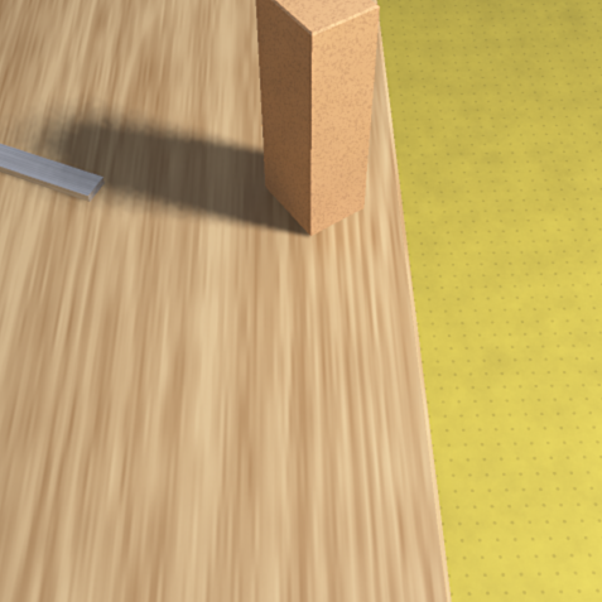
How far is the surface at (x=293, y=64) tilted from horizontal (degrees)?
about 90 degrees
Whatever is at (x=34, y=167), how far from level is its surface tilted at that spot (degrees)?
about 0 degrees
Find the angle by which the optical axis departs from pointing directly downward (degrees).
about 37 degrees
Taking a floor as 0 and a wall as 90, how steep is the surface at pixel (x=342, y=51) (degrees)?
about 90 degrees
